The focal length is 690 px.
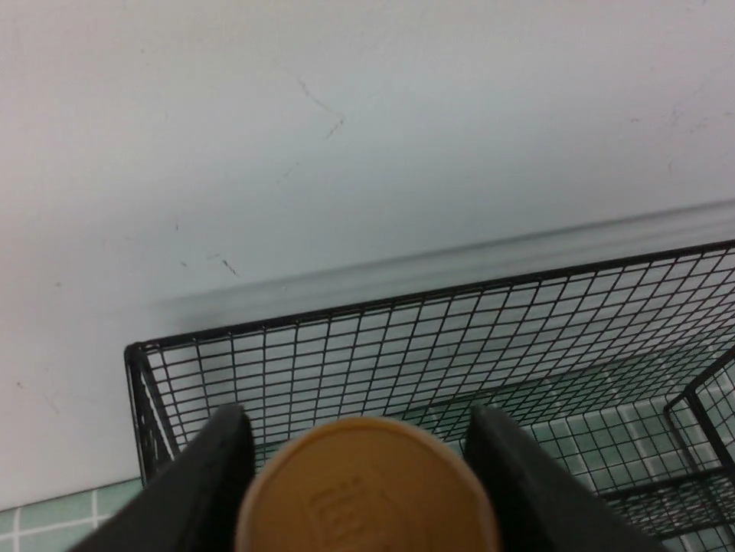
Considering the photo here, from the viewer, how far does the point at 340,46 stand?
21.6 cm

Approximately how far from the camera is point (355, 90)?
0.23m

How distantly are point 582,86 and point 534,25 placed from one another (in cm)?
4.2

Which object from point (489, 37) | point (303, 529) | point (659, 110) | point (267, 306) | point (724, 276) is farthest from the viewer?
point (724, 276)

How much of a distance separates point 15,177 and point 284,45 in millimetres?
98

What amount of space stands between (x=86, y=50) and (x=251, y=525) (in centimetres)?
15.7

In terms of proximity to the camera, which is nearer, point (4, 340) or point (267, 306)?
point (4, 340)

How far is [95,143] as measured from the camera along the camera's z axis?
221mm

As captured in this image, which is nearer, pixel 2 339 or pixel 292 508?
pixel 292 508

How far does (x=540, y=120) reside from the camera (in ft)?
0.90

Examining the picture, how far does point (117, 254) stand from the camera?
0.27m

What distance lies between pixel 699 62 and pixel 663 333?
0.800ft

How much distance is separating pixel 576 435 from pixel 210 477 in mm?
487

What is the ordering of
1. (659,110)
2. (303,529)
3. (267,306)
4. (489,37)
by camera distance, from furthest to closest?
(267,306), (659,110), (489,37), (303,529)

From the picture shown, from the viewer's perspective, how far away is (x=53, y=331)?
0.987 ft

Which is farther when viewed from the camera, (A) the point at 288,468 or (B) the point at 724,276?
(B) the point at 724,276

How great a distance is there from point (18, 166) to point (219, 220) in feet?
0.24

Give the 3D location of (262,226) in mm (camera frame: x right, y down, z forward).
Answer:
(-43, -20, 281)

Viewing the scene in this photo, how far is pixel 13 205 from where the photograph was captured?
9.17 inches

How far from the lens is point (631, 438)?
0.54m

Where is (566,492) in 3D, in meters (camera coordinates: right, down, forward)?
(0.025, 0.027, 0.087)

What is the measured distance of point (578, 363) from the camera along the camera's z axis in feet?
1.59

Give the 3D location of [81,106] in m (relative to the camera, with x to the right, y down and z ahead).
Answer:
(-0.086, -0.051, 0.207)
